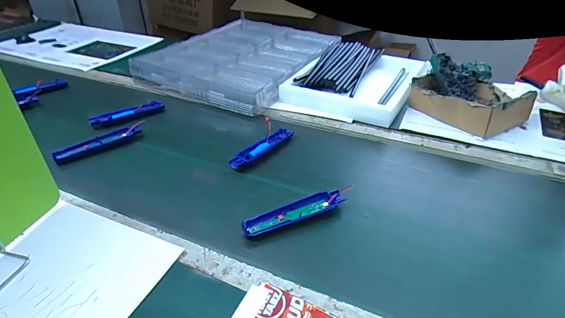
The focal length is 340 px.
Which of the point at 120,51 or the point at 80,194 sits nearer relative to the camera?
the point at 80,194

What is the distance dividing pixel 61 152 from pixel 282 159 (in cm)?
45.8

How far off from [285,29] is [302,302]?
3.659 ft

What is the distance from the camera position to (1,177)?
0.682 meters

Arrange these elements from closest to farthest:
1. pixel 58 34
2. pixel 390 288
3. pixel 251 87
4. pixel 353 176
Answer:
pixel 390 288 < pixel 353 176 < pixel 251 87 < pixel 58 34

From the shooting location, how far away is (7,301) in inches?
16.59

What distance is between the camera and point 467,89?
2.547ft

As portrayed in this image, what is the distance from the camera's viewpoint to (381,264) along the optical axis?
561 mm

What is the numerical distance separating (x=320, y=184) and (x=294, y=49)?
2.184 ft

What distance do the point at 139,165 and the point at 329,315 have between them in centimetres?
48.1

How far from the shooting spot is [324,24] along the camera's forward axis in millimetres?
2075

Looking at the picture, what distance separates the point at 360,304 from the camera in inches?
21.53

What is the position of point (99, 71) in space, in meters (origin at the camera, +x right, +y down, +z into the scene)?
(-0.594, -0.283, 1.105)

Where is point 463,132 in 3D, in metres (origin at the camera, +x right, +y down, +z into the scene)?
(0.395, -0.059, 0.745)

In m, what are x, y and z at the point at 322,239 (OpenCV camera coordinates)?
(0.064, 0.129, 0.546)

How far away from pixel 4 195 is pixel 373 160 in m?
0.791

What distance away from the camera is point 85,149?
692 mm

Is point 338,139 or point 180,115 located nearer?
point 338,139

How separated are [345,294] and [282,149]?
30.9 cm

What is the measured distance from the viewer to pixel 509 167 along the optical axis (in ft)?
2.121

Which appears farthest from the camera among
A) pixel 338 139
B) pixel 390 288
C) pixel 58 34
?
pixel 58 34

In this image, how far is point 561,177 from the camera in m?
0.630

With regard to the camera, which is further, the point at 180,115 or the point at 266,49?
the point at 266,49
